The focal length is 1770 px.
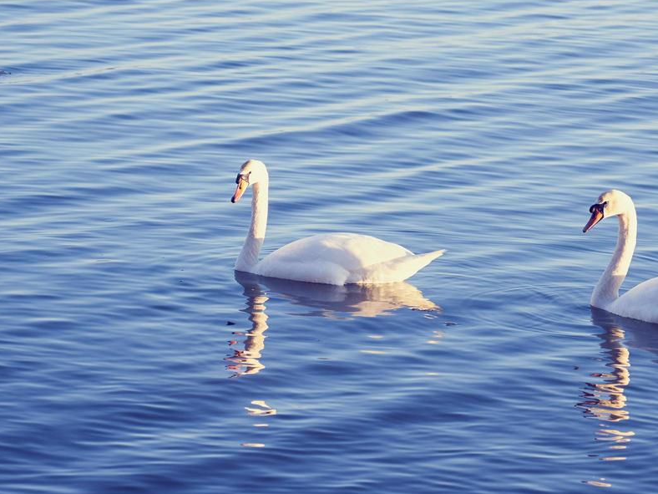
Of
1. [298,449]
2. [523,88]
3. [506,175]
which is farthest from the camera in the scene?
[523,88]

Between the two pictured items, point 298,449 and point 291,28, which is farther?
point 291,28

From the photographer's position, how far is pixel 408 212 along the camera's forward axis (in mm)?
23998

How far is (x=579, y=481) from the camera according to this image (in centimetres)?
1559

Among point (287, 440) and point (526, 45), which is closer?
point (287, 440)

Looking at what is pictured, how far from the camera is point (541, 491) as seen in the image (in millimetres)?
15393

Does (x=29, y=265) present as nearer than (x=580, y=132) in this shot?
Yes

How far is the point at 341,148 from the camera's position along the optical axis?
2697cm

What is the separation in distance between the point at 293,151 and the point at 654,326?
27.9 feet

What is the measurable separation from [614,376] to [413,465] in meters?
3.31

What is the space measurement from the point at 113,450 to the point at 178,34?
1874cm

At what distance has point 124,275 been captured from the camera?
21.4m

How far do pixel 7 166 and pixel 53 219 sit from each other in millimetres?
2513

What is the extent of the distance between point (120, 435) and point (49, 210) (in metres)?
7.84

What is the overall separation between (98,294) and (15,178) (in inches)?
194

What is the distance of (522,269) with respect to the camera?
21830 millimetres

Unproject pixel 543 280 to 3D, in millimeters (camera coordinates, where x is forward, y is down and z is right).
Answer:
(21518, 409, 2622)

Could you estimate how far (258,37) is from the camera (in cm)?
3392

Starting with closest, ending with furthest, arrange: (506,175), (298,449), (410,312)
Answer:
(298,449)
(410,312)
(506,175)

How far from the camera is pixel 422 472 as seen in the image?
1575 centimetres

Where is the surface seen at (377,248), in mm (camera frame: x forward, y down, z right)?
(20786, 20, 565)

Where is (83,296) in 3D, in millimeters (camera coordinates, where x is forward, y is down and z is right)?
(20663, 572, -2834)

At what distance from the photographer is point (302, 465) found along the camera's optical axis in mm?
15883
